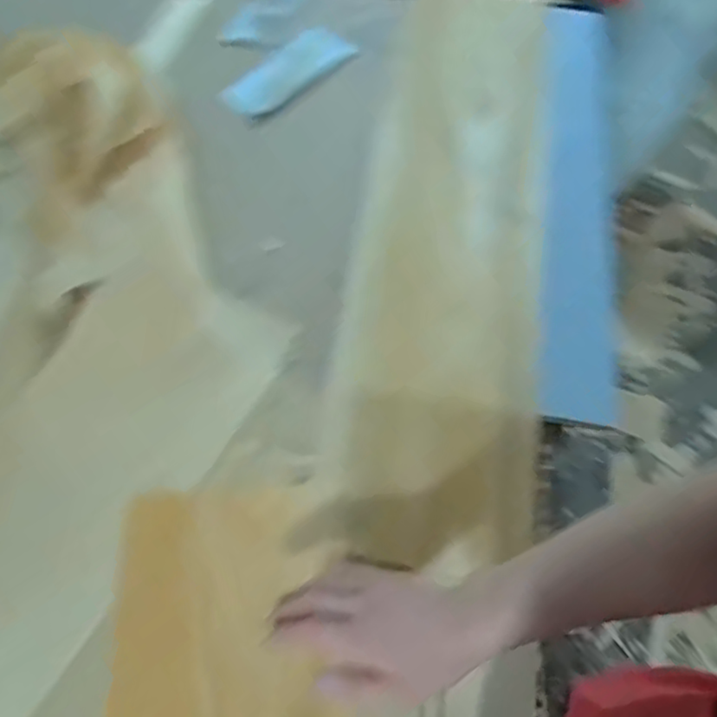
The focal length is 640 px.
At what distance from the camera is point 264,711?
61.6 centimetres

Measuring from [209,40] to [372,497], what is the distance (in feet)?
2.828

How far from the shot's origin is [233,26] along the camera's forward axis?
1.120 meters

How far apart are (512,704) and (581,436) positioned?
1008mm

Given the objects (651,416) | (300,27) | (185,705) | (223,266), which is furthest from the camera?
(651,416)

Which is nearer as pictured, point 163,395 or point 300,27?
point 163,395

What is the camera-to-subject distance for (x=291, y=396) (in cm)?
76.5

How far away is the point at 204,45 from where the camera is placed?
111.6 centimetres

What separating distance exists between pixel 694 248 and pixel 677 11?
2.035 ft

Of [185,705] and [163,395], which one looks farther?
[163,395]

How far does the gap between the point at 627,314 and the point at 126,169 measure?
129.4 centimetres

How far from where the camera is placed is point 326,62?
3.393 ft

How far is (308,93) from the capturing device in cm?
103.3

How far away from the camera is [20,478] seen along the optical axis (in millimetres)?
721

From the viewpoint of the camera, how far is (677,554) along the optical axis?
1.348 ft

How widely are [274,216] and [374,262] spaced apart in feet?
0.532

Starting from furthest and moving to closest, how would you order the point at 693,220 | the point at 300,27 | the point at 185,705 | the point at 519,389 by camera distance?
the point at 693,220
the point at 300,27
the point at 519,389
the point at 185,705

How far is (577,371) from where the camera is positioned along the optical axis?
1.575m

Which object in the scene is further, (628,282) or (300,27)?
(628,282)

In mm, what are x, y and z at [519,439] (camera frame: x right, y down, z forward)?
(182, 91, 725)

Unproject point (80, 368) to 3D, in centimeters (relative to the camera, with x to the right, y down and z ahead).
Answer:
(-32.7, 1.2, 75.1)

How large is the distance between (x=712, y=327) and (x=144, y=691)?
1643 millimetres

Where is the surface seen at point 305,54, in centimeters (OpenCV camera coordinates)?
(-8.7, -49.6, 103.9)
